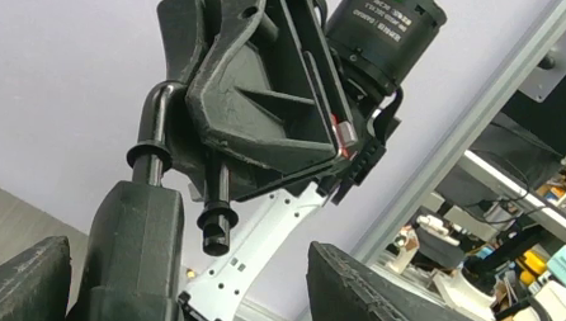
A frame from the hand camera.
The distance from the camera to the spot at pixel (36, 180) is 83cm.
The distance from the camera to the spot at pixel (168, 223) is 13cm.
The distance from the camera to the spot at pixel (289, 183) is 24cm.
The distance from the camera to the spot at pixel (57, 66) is 77cm.
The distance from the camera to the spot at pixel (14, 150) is 81cm.
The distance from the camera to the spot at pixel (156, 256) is 13cm.
